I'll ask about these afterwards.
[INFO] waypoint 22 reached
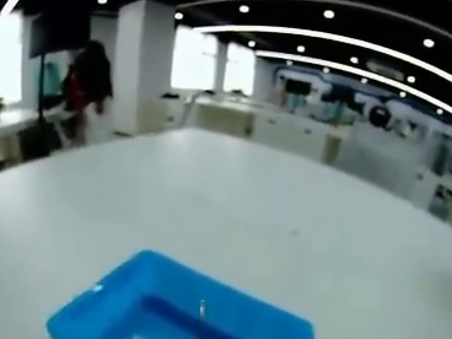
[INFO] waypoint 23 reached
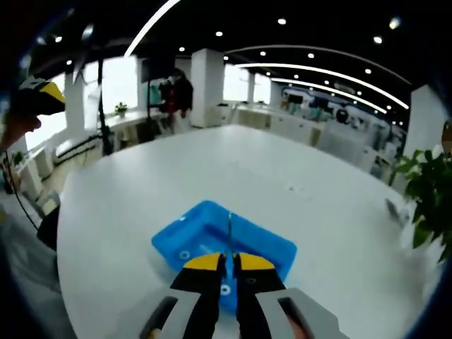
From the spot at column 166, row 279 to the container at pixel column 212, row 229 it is 12 centimetres.
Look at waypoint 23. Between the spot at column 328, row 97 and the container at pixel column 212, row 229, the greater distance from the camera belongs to the spot at column 328, row 97.
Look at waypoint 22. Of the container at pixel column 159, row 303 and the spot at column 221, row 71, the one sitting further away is the spot at column 221, row 71.
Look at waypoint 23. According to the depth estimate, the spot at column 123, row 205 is 29 centimetres from the camera.
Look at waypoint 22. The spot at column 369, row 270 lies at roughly 33 centimetres from the camera.
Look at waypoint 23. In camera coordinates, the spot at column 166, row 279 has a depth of 17 centimetres.
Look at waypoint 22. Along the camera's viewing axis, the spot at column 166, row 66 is 403 centimetres out.
